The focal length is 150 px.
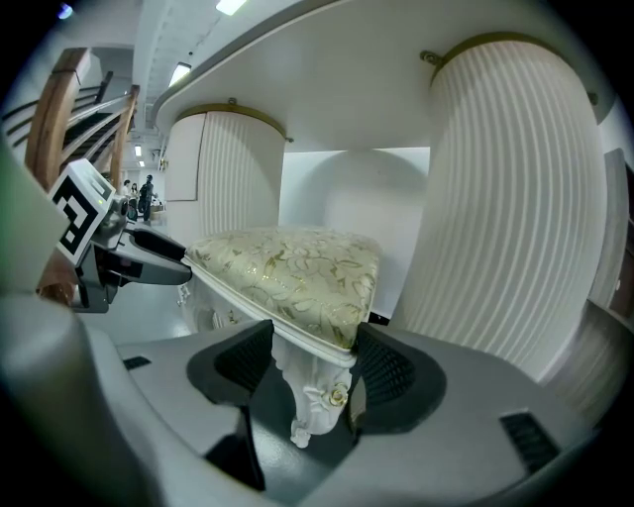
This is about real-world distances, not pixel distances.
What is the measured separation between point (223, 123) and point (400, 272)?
71.2cm

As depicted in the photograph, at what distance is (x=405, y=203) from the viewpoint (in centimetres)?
46.2

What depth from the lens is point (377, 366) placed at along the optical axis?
64 mm

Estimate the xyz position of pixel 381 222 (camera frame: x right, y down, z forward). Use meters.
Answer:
(0.245, -0.105, 0.520)

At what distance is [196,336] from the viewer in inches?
2.14

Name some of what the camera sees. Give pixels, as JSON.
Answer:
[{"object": "cushion", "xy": [288, 273]}]

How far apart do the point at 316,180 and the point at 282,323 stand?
640 millimetres

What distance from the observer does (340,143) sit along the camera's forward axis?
16.76 inches

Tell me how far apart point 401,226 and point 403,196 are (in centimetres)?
10.5

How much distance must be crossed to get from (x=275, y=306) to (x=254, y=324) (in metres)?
0.02

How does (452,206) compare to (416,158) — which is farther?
(416,158)

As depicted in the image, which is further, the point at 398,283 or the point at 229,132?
the point at 398,283

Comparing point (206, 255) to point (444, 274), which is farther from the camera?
point (444, 274)

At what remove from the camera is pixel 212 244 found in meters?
0.13

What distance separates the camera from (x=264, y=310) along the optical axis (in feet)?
0.33

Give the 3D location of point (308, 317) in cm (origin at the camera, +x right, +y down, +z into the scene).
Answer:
(-0.4, 4.4, 9.3)

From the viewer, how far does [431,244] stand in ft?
0.92

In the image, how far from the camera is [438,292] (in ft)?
0.83
